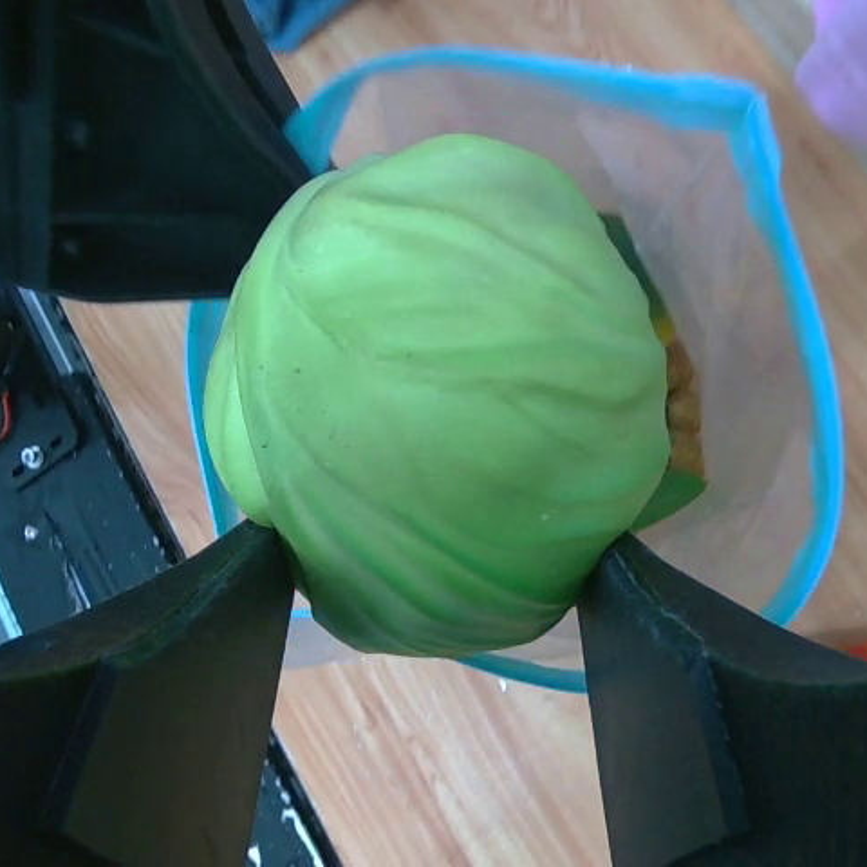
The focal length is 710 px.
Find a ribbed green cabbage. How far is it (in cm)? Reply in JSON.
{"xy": [456, 389], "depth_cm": 10.4}
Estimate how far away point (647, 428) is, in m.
0.12
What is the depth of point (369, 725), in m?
0.41
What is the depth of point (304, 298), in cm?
10.9
